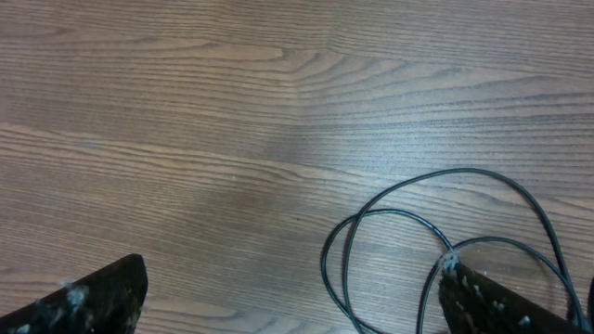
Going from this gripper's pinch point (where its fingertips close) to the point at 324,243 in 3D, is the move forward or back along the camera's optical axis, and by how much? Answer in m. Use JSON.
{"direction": "forward", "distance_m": 0.219}

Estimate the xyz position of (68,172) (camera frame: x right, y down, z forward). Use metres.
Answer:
(-0.266, 0.005, 0.346)

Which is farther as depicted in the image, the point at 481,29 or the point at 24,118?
the point at 24,118

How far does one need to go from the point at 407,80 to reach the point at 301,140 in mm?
128

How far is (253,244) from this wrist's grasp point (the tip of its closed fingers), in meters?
0.236

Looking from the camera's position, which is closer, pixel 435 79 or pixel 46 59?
pixel 435 79

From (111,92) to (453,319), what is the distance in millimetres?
389

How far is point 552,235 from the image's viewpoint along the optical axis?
0.290 meters

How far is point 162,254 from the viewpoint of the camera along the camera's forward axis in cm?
33.1

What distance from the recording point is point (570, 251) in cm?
29.2

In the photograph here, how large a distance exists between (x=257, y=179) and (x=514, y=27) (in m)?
0.309

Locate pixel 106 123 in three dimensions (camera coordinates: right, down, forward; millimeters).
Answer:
(-220, -50, 344)

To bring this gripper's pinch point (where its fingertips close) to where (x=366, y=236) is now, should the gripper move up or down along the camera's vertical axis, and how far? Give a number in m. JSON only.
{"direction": "down", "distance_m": 0.037}

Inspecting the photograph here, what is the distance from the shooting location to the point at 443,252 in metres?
0.303

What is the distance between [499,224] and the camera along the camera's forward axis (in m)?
0.299

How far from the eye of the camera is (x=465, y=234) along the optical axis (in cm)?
30.2

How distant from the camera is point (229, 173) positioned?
328 mm

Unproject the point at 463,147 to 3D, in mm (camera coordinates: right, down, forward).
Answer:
(169, -21, 306)

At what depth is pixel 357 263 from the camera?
31.1 centimetres

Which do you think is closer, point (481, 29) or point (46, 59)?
point (481, 29)

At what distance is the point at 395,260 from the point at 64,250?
36.9cm

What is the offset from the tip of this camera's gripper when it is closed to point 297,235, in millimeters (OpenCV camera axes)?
(0, 38, 222)

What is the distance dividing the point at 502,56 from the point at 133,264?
1.204 ft

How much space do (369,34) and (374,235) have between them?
0.693 ft

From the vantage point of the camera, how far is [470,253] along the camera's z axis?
11.84 inches
